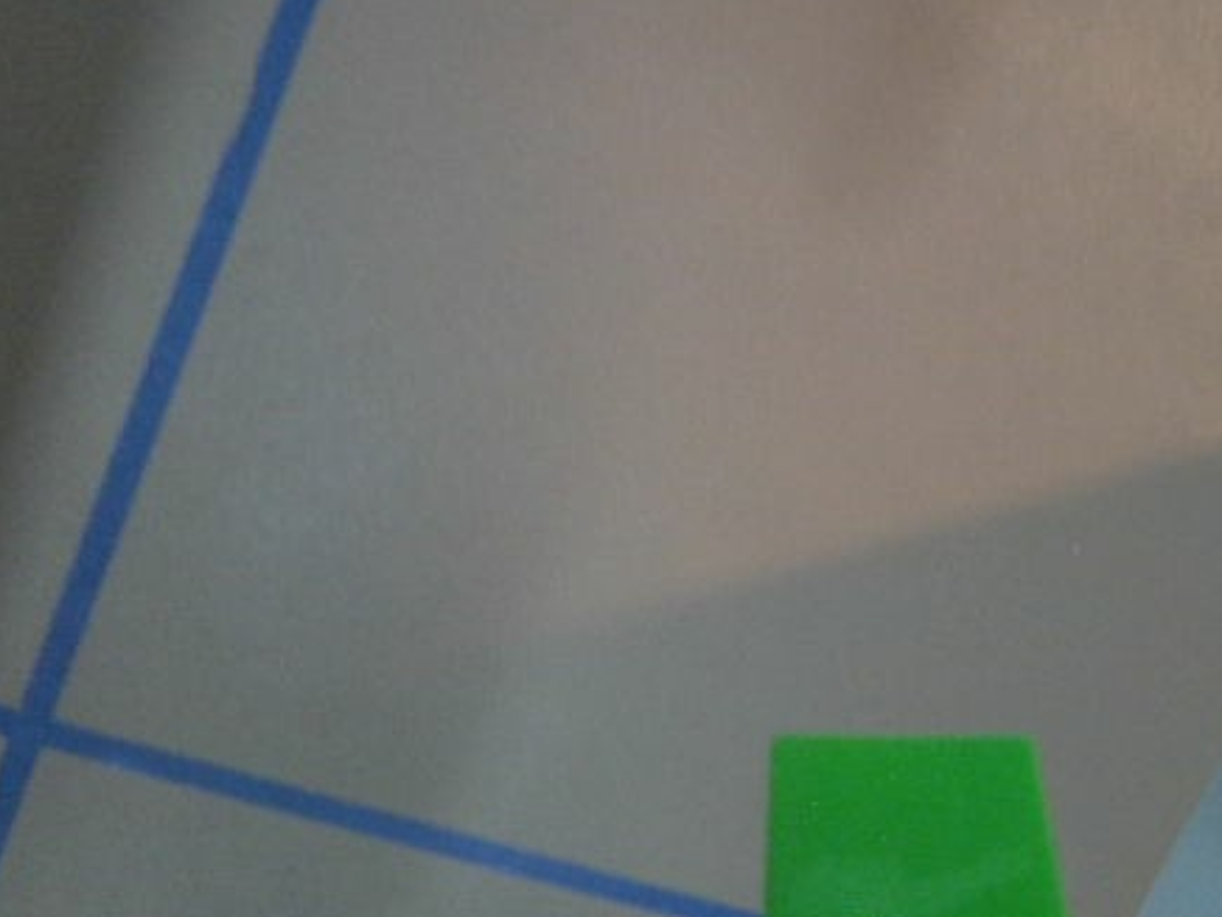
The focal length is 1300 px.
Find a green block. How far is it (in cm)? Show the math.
Pixel: (912, 884)
Opposite edges: (769, 881), (1058, 881)
Size in the image = 1058 - 769 = 289 px
Actual size ≈ 3.0 cm
Distance from the camera = focal length × actual size / size in the image = 1300 × 3.0 / 289 = 13.5 cm
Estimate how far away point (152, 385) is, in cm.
39.7
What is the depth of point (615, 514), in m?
0.435
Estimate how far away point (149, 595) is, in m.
0.410
